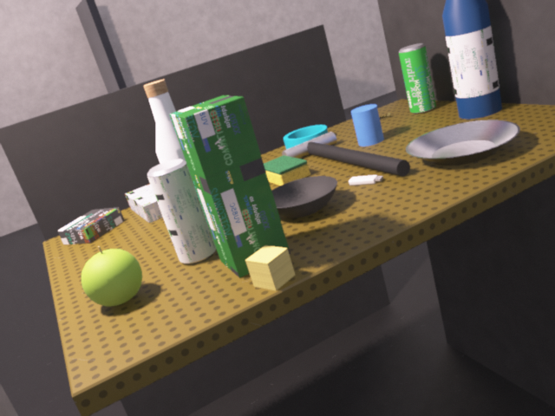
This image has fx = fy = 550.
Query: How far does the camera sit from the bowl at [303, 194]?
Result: 836 millimetres
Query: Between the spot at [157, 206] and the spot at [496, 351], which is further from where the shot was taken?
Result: the spot at [496, 351]
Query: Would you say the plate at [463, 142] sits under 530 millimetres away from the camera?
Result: no
